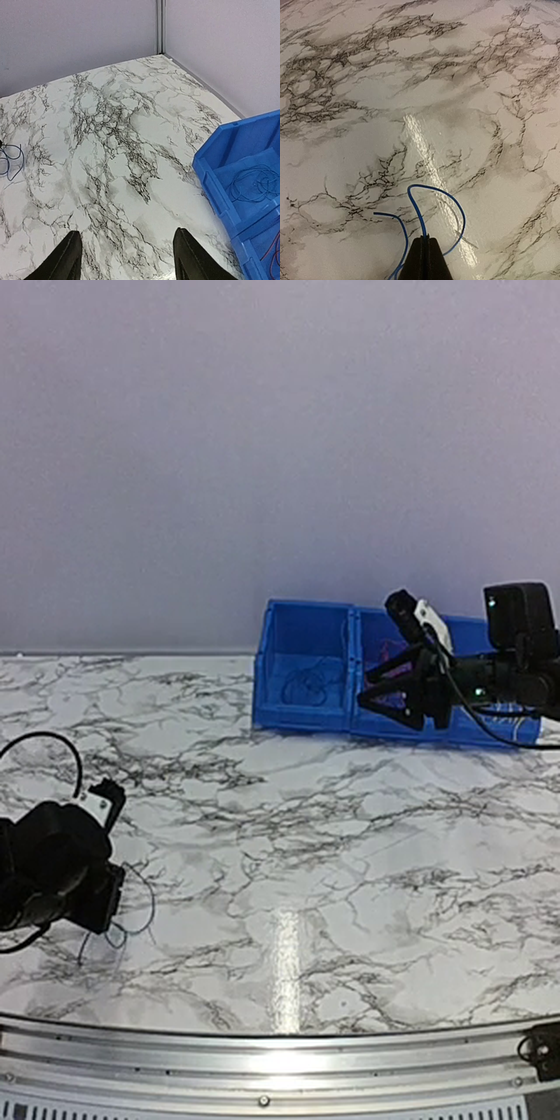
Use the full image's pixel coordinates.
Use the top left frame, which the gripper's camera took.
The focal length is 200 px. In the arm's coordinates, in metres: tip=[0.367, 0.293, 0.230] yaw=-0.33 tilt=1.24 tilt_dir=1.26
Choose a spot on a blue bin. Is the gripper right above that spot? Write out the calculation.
Blue bin: pixel (219, 143)
Where the gripper would land: (135, 279)
Gap right in the image ≈ 0.145 m
Gap up in the image ≈ 0.181 m
Image right, in the arm's axes = (cos(yaw), sin(yaw)) = (cos(-0.33), sin(-0.33)) = (0.946, -0.324)
Image up, in the arm's axes = (-sin(yaw), cos(yaw)) = (0.324, 0.946)
Move = gap right × image right + gap up × image up = 0.145 × (0.946, -0.324) + 0.181 × (0.324, 0.946) = (0.196, 0.124) m
New position = tip + move = (0.367, 0.293) + (0.196, 0.124) = (0.563, 0.417) m
Distance to move = √(0.196² + 0.124²) = 0.232 m
Lined up (within 0.02 m)? 0.232 ≥ 0.02, so no
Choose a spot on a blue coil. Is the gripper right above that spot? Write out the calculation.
Blue coil: pixel (256, 183)
Where the gripper would land: (135, 279)
Gap right in the image ≈ 0.243 m
Gap up in the image ≈ 0.138 m
Image right, in the arm's axes = (cos(yaw), sin(yaw)) = (cos(-0.33), sin(-0.33)) = (0.946, -0.324)
Image up, in the arm's axes = (-sin(yaw), cos(yaw)) = (0.324, 0.946)
Move = gap right × image right + gap up × image up = 0.243 × (0.946, -0.324) + 0.138 × (0.324, 0.946) = (0.275, 0.052) m
New position = tip + move = (0.367, 0.293) + (0.275, 0.052) = (0.642, 0.345) m
Distance to move = √(0.275² + 0.052²) = 0.280 m
Lined up (within 0.02 m)? 0.280 ≥ 0.02, so no
